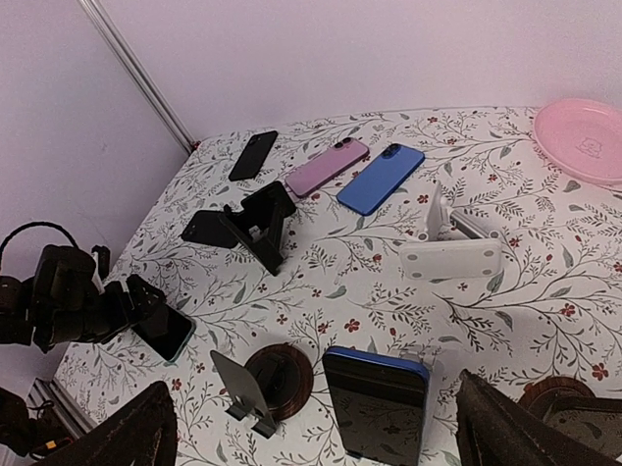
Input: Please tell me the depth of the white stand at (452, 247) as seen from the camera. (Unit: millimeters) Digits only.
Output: 309
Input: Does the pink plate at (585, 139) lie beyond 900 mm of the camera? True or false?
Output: False
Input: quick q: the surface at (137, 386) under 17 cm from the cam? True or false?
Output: False
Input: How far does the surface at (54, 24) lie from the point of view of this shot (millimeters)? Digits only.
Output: 496
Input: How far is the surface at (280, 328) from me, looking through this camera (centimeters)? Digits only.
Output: 40.3
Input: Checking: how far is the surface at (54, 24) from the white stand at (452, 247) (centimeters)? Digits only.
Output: 89.1
